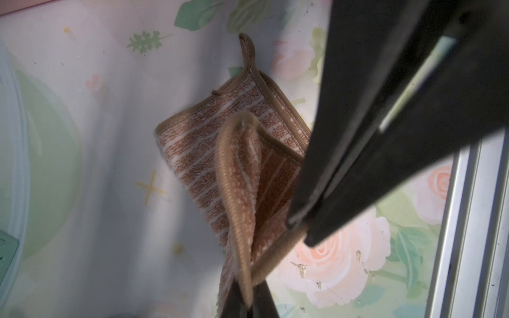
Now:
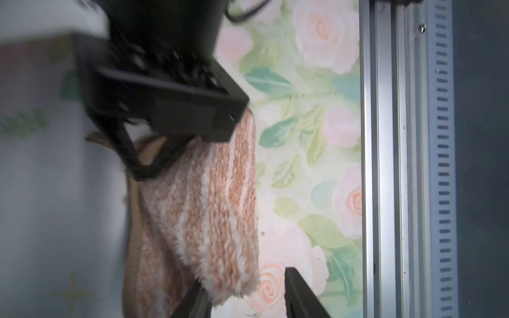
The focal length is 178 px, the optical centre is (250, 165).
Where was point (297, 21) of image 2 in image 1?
out of view
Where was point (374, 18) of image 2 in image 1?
out of view
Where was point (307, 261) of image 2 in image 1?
[367, 230]
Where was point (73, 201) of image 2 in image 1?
[168, 112]
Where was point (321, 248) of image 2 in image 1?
[387, 221]
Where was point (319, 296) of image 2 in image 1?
[374, 272]
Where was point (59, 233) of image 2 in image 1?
[153, 136]
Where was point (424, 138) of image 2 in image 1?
out of view
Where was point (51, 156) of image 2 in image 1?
[159, 72]
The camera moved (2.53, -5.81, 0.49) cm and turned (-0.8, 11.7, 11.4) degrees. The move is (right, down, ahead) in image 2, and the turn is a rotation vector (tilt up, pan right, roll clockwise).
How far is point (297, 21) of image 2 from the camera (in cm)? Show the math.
Same point in image 1: out of view, so can't triangulate
Estimated depth: about 18.8 cm
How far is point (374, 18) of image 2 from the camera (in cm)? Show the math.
Same point in image 1: out of view, so can't triangulate
Estimated depth: about 20.8 cm
